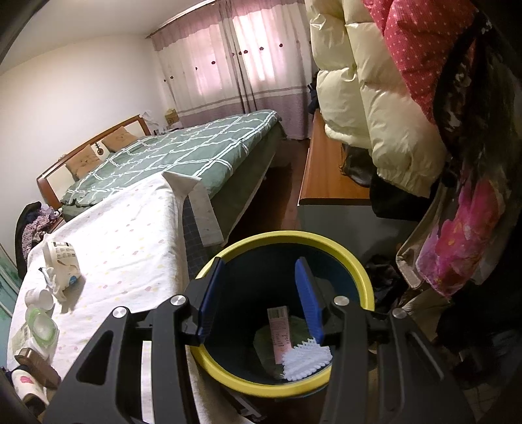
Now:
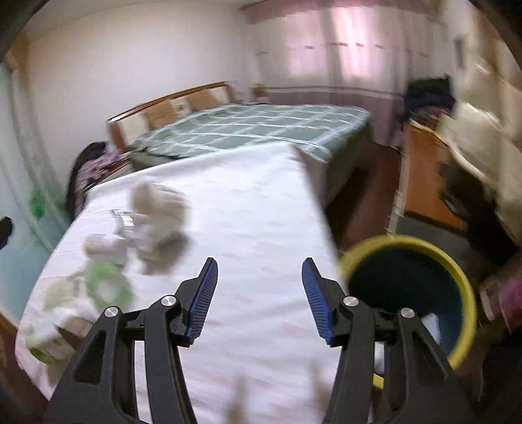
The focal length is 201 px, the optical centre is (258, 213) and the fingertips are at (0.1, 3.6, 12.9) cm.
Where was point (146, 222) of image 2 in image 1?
[54, 273]
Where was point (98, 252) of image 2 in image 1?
[31, 303]
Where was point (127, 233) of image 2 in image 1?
[49, 284]
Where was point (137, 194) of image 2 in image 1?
[45, 252]
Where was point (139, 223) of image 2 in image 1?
[51, 275]
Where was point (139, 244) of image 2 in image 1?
[54, 291]
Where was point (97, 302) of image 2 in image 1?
[37, 339]
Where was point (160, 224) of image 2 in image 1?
[60, 272]
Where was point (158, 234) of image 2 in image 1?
[59, 280]
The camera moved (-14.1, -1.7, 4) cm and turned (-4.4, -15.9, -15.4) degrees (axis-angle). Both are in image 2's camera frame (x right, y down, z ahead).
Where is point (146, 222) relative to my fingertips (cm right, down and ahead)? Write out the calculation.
In image 1: (54, 273)
Lens distortion: large, but it has little effect on this depth
With the camera's turn undone = (54, 273) rotated by (4.4, 15.9, 15.4) degrees = (140, 209)
Parallax in y = 209 − 222 = -13 px
Pixels from centre = 209 − 213 = -4 px
Depth = (focal length × move down − pixels from centre × move ahead) / parallax = (201 × (-1.7) − (-4) × 4) / (-13) = (-341.7 − (-16)) / (-13) = -325.7 / (-13) = 25.1 cm
Right of the camera ≈ -15.8 cm
Down from the camera ≈ 1.4 cm
From the fingertips = (right, down, depth) − fingertips = (-15.8, 1.4, 25.1) − (0.1, 3.6, 12.9) = (-15.9, -2.2, 12.2) cm
Between the fingers? no
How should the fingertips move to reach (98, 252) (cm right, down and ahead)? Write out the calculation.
In image 1: (31, 303)
Lens distortion: too large to triangulate
Estimated depth ≈ 21.8 cm
Right of the camera ≈ -23.3 cm
Down from the camera ≈ 5.8 cm
From the fingertips = (right, down, depth) − fingertips = (-23.3, 5.8, 21.8) − (0.1, 3.6, 12.9) = (-23.4, 2.2, 8.9) cm
Between the fingers? no
